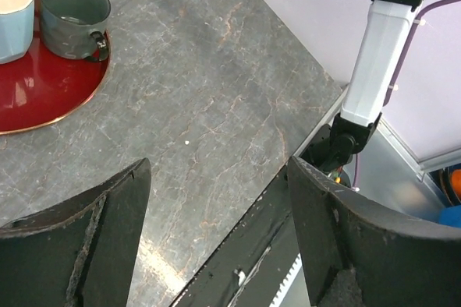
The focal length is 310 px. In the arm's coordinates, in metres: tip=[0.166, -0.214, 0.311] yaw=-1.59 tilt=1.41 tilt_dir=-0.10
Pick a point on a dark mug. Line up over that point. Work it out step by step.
Dark mug: pixel (74, 12)
Spot straight below the gripper: (111, 246)
Gap right in the picture ≈ -0.117 m
Gap up in the picture ≈ 0.313 m
Picture right, in the arm's axes = (cos(yaw), sin(yaw)) = (cos(-1.59), sin(-1.59)) = (-0.019, -1.000)
Picture up, in the arm's axes = (-sin(yaw), cos(yaw)) = (1.000, -0.019)
Move = gap right · picture right + gap up · picture up = -0.117 · (-0.019, -1.000) + 0.313 · (1.000, -0.019) = (0.315, 0.111) m
Goal = tip + move = (0.166, -0.214) + (0.315, 0.111) = (0.481, -0.103) m
Length of the move = √(0.315² + 0.111²) = 0.334 m
Lined up before the move (within 0.02 m)? 0.334 ≥ 0.02, so no
